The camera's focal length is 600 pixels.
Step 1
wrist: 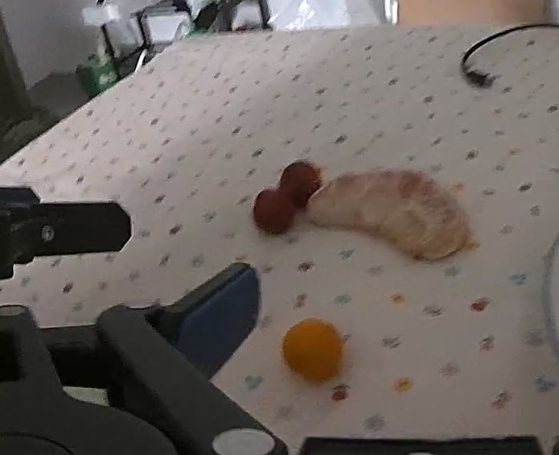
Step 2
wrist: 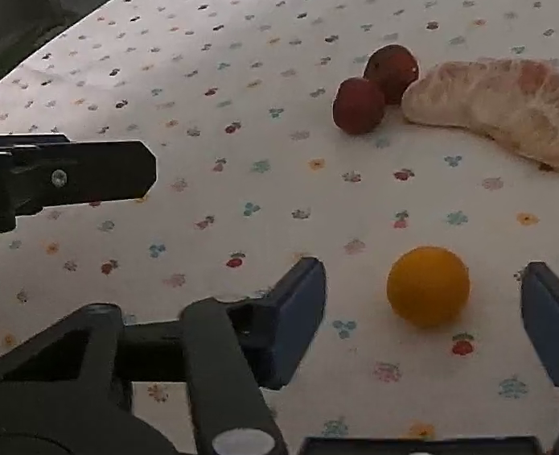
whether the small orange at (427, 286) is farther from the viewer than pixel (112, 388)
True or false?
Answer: True
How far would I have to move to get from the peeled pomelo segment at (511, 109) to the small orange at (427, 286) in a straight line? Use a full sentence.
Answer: The vector from the peeled pomelo segment at (511, 109) to the small orange at (427, 286) has a length of 9.7 cm.
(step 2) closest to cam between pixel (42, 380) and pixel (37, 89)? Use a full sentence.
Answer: In the depth comparison of pixel (42, 380) and pixel (37, 89), the closer one is pixel (42, 380).
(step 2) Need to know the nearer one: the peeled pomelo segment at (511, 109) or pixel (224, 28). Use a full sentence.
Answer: Of the peeled pomelo segment at (511, 109) and pixel (224, 28), nearest the camera position is the peeled pomelo segment at (511, 109).
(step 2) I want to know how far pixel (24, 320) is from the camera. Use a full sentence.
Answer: Relative to the camera, pixel (24, 320) sits at a depth of 23.0 cm.
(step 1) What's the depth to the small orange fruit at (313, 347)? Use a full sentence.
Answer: Along the camera's viewing axis, the small orange fruit at (313, 347) is 23.7 cm out.
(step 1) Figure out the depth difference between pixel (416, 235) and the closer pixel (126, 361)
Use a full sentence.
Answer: Behind pixel (126, 361), at a greater camera distance, sits pixel (416, 235), by 20.5 cm.
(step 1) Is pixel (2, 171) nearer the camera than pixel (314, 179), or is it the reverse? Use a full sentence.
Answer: For pixel (2, 171) versus pixel (314, 179), closer to the camera is pixel (314, 179).
